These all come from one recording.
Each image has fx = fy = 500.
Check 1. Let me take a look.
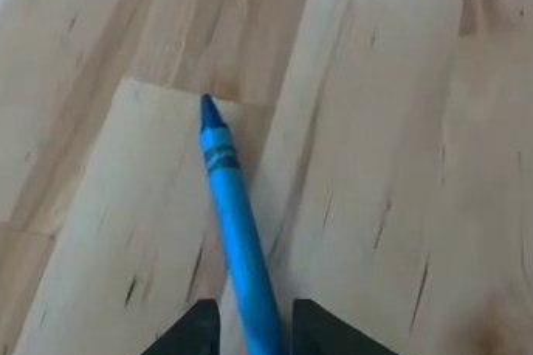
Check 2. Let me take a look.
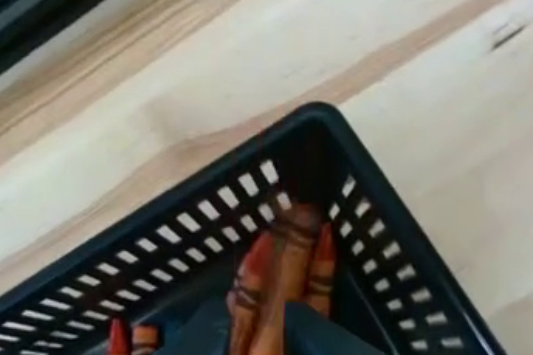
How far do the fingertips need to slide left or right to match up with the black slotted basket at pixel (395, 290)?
Roughly 4.3 cm to the right for the black slotted basket at pixel (395, 290).
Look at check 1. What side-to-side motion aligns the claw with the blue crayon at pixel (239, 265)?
Close to 0.4 cm to the left.
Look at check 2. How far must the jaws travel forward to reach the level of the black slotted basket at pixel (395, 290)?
About 3.6 cm.
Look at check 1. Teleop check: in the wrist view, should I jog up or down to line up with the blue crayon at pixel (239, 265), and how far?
Approximately 0.9 cm up.
